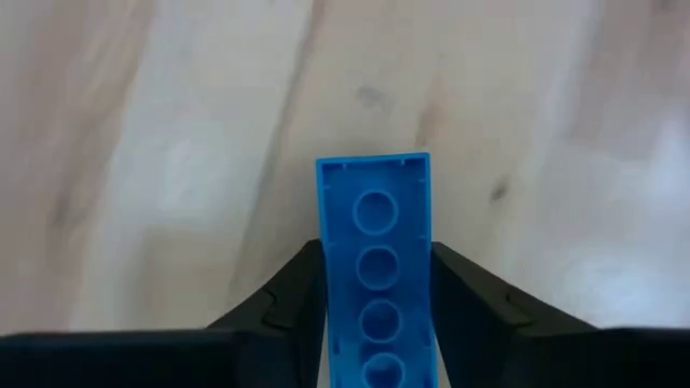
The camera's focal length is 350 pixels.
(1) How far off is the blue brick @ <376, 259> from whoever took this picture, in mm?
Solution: 96 millimeters.
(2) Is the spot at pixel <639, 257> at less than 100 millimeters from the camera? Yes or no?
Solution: No.
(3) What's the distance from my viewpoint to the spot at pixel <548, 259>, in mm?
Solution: 123 millimeters.
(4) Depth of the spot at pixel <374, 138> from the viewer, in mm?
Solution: 112 millimeters.
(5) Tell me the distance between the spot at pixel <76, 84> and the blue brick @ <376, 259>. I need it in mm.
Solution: 99 millimeters.
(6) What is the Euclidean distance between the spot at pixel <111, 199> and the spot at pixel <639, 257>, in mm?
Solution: 181 millimeters.
